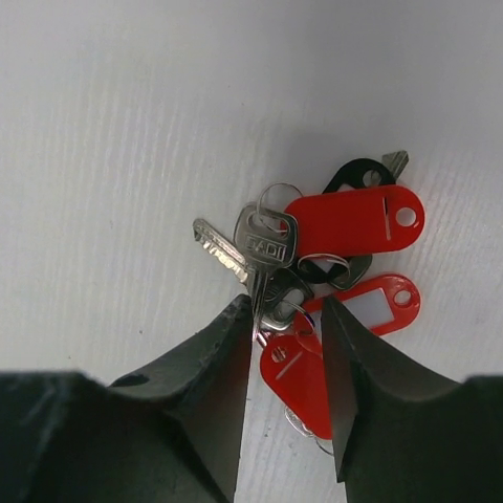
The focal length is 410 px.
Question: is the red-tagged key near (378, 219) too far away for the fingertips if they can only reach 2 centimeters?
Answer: Yes.

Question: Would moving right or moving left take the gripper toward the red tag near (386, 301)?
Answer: Right.

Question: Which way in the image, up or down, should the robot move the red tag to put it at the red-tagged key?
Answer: Up.

